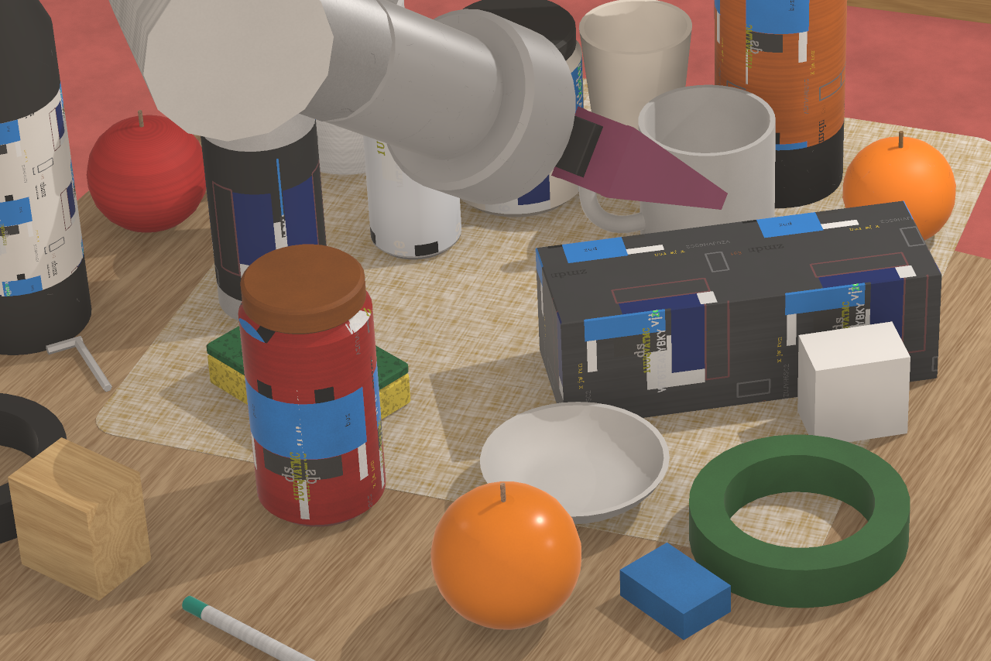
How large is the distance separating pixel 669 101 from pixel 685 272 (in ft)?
0.546

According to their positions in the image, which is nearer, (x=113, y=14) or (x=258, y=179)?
(x=258, y=179)

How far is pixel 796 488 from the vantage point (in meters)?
1.668

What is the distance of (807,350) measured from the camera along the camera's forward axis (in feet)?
5.533

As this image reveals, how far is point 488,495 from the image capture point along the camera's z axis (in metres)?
1.568

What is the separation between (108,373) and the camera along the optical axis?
178.2 cm

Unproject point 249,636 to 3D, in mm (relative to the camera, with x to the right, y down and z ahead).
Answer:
(-121, 150, 1582)

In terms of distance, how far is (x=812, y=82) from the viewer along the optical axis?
184.6cm

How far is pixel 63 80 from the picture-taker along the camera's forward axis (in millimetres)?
3313

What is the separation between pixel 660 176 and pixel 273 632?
421 mm

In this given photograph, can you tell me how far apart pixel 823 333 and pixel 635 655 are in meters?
0.229

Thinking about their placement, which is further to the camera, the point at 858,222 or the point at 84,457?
the point at 858,222

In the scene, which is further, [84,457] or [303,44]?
[84,457]

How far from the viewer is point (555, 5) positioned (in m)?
1.878

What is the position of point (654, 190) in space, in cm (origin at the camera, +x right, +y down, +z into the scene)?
(6.3, -5.5, 127.4)

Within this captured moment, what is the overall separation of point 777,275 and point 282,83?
655 mm

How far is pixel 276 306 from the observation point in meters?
1.584

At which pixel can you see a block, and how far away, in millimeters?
(80, 518), 1594 millimeters
